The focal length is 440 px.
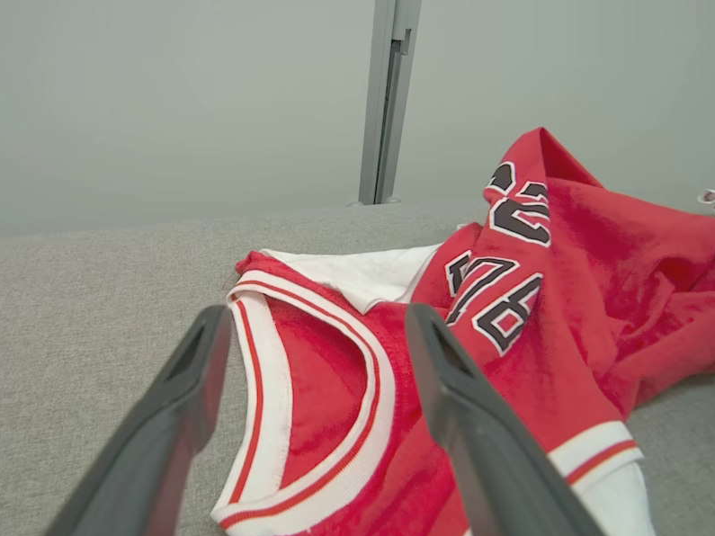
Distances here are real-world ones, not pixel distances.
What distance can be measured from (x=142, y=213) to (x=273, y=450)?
557 millimetres

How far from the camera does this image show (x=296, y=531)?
15.6cm

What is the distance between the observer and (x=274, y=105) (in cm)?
63.1

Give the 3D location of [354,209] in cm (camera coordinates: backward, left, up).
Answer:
(-42.9, 0.4, 5.5)

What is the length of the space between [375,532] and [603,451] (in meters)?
0.092

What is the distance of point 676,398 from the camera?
236mm

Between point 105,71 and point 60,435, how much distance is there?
20.11 inches

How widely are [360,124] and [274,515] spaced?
2.009 ft

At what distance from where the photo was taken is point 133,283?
0.298 m

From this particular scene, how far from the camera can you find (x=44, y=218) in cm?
59.6

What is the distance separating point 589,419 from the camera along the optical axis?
181 mm

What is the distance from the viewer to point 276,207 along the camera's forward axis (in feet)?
2.311

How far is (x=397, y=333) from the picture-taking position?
0.779 feet

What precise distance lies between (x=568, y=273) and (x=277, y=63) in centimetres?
50.5

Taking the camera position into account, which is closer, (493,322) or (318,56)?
(493,322)

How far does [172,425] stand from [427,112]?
722 millimetres

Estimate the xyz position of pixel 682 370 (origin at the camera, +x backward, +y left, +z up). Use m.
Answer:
(-0.211, -0.151, -0.048)

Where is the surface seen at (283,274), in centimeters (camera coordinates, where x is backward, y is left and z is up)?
(-26.7, 4.5, -0.4)

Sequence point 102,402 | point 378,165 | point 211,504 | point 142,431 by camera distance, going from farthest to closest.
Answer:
1. point 378,165
2. point 102,402
3. point 211,504
4. point 142,431

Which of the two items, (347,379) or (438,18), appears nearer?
(347,379)

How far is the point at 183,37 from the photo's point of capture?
1.815 ft

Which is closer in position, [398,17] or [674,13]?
[398,17]

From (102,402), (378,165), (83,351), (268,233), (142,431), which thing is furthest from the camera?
(378,165)
